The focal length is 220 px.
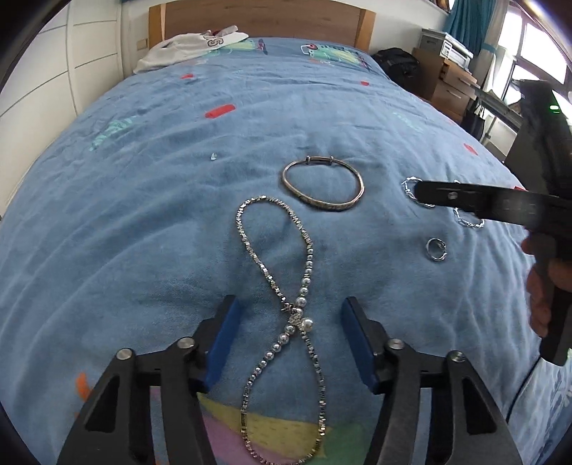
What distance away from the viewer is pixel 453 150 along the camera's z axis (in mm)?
301

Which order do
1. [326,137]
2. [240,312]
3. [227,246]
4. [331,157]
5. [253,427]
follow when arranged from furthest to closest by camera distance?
[326,137]
[331,157]
[227,246]
[240,312]
[253,427]

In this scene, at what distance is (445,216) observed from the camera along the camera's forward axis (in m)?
0.171

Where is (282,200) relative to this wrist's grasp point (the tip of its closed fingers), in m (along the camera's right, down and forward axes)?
(-0.006, -0.066, 0.026)

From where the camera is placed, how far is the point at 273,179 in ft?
0.556

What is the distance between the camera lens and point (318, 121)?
0.816 ft

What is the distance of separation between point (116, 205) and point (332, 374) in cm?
19.1

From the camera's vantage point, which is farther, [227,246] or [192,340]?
[227,246]

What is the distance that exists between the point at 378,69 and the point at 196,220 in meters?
1.352

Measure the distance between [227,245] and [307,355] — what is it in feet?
0.251

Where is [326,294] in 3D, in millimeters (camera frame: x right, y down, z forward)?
(20, 28, 118)

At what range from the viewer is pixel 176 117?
0.232 m

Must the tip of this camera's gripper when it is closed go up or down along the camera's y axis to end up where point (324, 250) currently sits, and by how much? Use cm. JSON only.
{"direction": "up", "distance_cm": 3.0}

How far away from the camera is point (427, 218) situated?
16.6cm

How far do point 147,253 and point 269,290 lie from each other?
0.263 feet

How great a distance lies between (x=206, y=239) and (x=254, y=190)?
0.178 feet

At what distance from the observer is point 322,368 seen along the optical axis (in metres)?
0.095

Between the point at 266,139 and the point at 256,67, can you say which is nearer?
the point at 266,139

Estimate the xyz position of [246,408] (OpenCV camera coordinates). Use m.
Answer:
(-0.021, 0.076, 0.080)

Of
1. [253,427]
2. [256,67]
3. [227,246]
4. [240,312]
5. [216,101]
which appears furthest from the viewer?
[256,67]

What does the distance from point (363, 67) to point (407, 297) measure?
4.085 ft

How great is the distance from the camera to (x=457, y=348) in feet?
0.337

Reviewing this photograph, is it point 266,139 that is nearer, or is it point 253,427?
point 253,427

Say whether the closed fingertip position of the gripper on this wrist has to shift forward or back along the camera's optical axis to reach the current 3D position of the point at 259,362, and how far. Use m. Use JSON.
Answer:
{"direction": "back", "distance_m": 0.037}

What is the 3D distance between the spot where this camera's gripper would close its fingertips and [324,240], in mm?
43

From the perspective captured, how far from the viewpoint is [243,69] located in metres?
0.472

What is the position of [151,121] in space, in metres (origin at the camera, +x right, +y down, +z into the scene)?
(-0.195, -0.171, 0.228)
